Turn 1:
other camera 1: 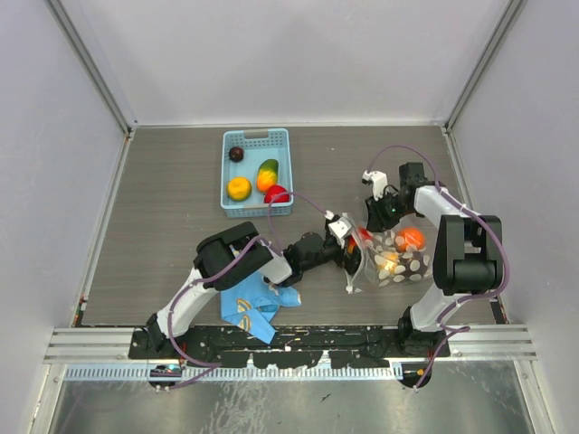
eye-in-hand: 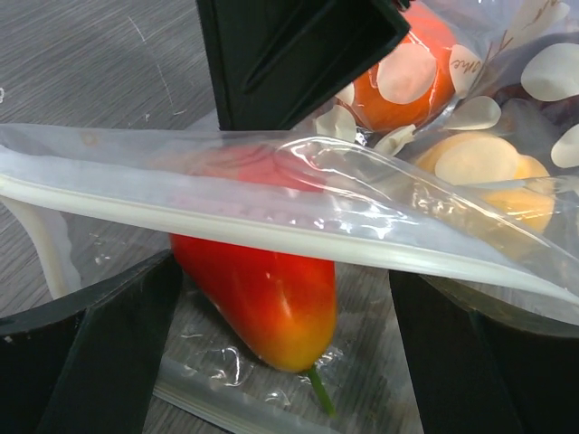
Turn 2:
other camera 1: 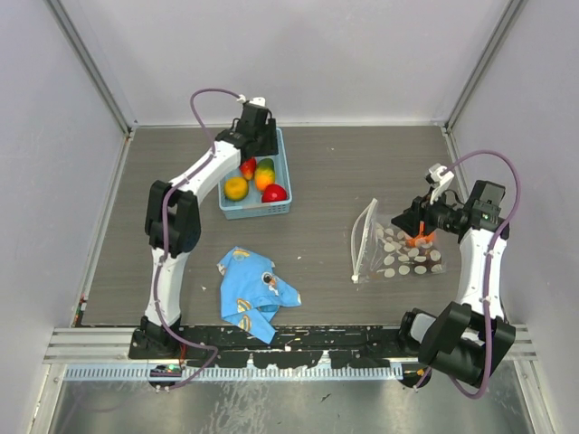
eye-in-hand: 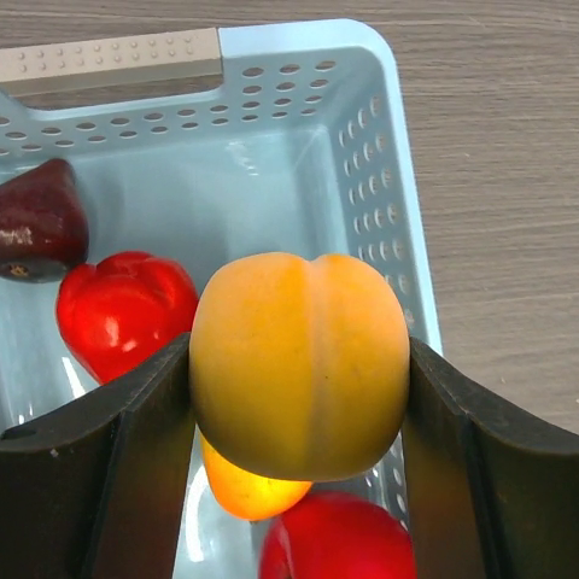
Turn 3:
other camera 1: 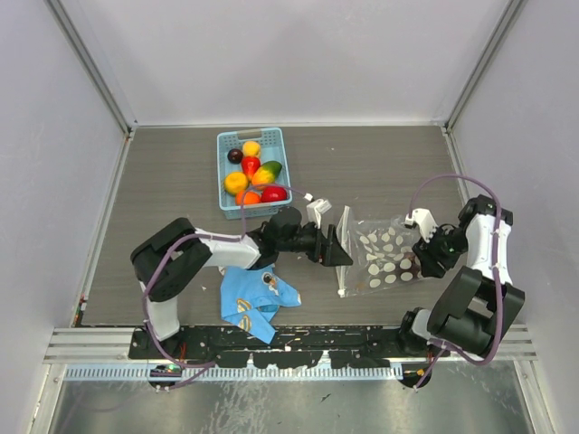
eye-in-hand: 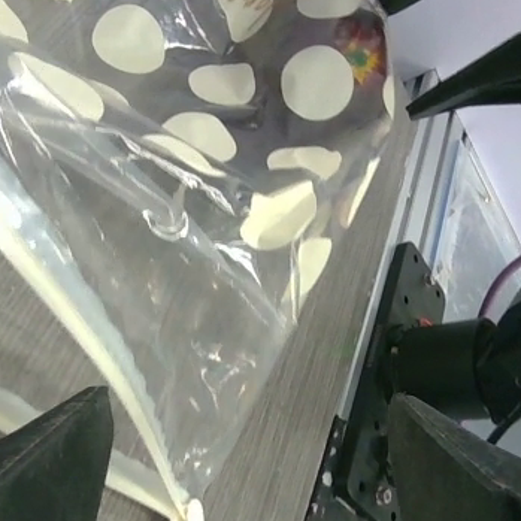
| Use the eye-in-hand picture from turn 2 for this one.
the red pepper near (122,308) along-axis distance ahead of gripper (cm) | 3.4 |
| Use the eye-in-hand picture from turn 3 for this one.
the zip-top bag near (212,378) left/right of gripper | left |
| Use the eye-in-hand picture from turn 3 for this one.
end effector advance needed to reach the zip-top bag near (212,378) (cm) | 7.0 |
